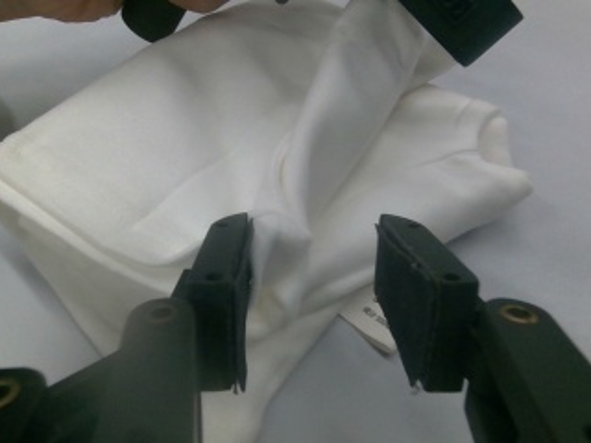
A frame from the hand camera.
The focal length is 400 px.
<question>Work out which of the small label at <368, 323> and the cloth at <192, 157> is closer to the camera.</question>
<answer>small label</answer>
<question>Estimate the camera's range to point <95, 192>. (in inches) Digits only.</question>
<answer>5.8</answer>
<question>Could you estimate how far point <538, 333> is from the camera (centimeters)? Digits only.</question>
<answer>6.3</answer>
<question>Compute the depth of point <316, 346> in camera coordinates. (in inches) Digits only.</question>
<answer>5.4</answer>
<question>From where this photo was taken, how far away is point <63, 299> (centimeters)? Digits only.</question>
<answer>15.2</answer>
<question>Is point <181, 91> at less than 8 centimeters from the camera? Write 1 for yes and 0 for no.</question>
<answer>0</answer>
